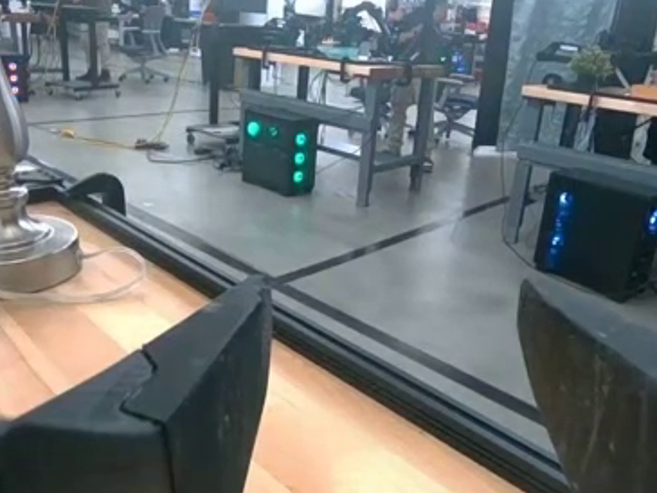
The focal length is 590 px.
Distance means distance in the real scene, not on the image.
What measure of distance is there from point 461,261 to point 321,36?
6.077ft

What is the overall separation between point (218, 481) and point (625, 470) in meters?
0.052

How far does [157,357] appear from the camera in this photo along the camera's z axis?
7.5 cm

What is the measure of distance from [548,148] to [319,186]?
5.517 feet

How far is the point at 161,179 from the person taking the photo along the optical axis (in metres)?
3.977

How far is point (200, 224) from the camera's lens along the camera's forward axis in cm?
326.0

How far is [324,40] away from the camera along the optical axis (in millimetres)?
3794

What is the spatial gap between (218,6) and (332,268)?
2.931m

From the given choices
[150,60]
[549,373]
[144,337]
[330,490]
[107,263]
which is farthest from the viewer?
[150,60]

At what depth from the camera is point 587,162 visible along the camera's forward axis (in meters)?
2.765

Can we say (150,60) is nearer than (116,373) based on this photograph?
No

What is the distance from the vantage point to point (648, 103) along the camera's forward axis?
212.8 centimetres

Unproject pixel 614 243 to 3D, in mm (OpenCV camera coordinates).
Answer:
(1308, -14, 2639)

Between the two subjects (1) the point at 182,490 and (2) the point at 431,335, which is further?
(2) the point at 431,335

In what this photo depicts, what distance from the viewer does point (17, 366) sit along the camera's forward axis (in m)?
0.413

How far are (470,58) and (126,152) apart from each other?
2.682m

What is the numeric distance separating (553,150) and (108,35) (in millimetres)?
4184

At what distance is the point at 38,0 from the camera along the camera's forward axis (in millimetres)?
4908

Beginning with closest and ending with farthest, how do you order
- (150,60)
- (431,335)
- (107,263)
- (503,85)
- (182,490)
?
(182,490)
(107,263)
(431,335)
(503,85)
(150,60)

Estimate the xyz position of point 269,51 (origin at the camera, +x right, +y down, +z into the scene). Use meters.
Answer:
(-0.379, -1.244, 3.652)

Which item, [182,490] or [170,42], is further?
[170,42]

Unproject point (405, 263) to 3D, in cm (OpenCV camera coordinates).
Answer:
(38.4, 8.2, 290.9)

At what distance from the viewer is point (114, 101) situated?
16.968ft
